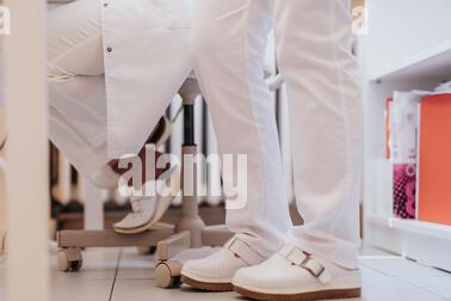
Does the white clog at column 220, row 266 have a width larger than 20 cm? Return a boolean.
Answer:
false
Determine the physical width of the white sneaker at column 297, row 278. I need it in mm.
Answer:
approx. 100 mm
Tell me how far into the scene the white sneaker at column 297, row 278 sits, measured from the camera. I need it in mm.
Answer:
approx. 1754 mm
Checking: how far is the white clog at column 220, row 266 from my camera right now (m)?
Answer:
approx. 1.878 m
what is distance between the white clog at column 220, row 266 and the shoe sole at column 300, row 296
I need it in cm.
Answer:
approx. 19.7 cm
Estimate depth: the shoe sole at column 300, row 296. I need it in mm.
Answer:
approx. 1762 mm
